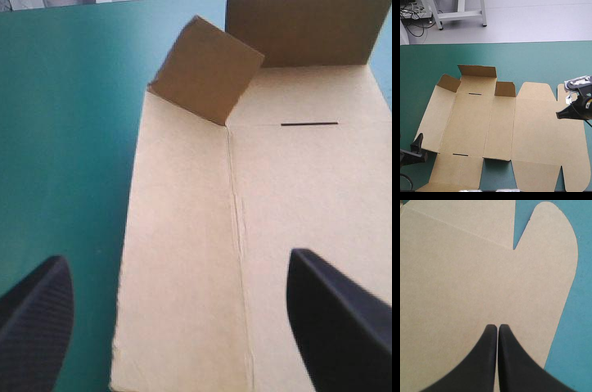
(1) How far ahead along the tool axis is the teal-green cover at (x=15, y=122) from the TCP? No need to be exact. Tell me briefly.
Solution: 35 centimetres ahead.
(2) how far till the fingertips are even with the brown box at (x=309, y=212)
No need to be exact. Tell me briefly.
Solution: The brown box at (x=309, y=212): 22 centimetres.
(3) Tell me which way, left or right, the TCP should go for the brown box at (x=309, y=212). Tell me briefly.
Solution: Right, I think.
